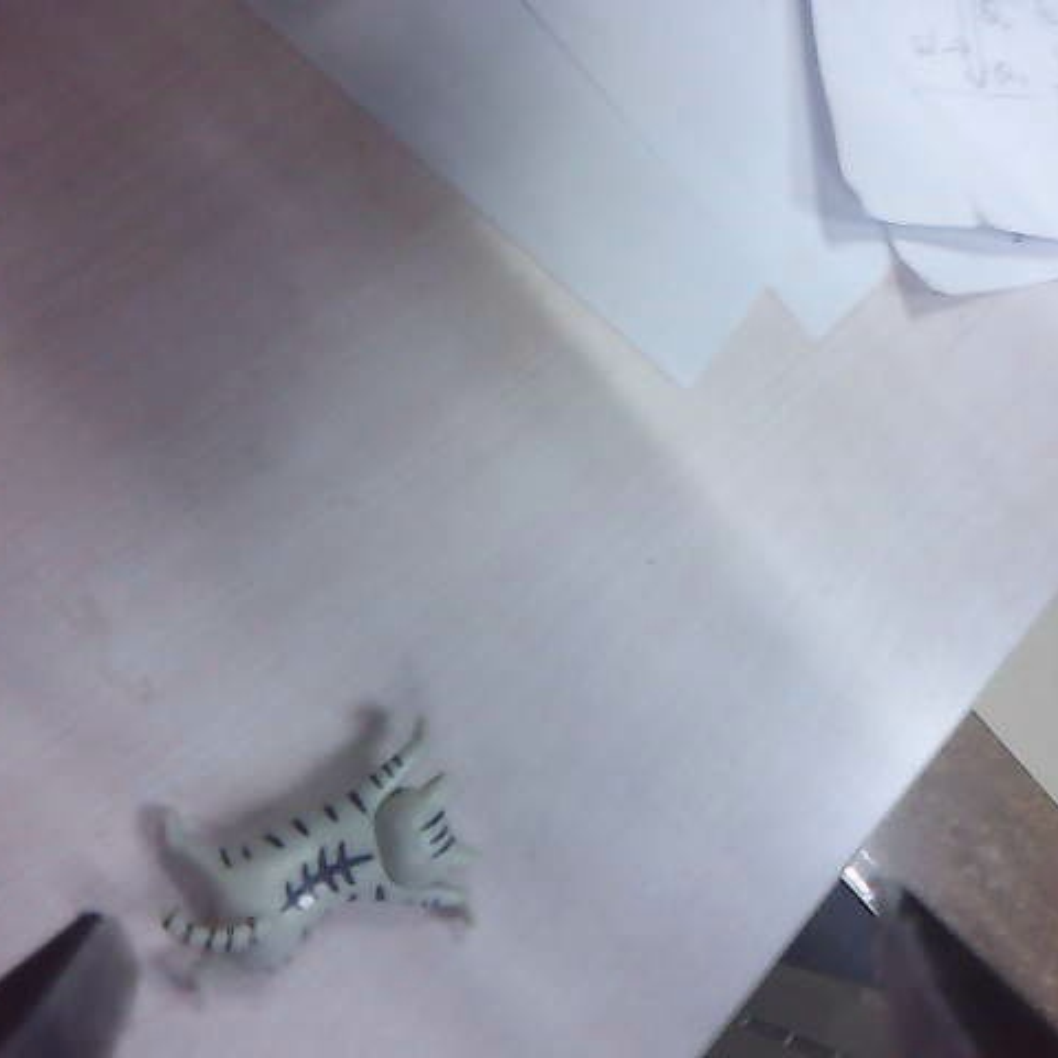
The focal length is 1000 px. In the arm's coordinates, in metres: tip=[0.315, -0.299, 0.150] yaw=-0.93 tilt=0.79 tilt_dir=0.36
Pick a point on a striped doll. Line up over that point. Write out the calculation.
Striped doll: pixel (318, 860)
Spot straight below the gripper: (390, 855)
Offset right in the image: about -0.013 m
Offset up in the image: about -0.001 m
Image right, in the arm's axes = (cos(yaw), sin(yaw)) = (cos(-0.93), sin(-0.93)) = (0.598, -0.802)
Image up, in the arm's axes = (-sin(yaw), cos(yaw)) = (0.802, 0.598)
Move = offset right * image right + offset up * image up = -0.013 * (0.598, -0.802) + (-0.001) * (0.802, 0.598) = (-0.009, 0.010) m
Target = tip + move = (0.315, -0.299) + (-0.009, 0.010) = (0.306, -0.289) m
Distance to move = sqrt((-0.009)^2 + 0.010^2) = 0.013 m
Already lined up (within 0.02 m)? 0.013 < 0.02, so yes
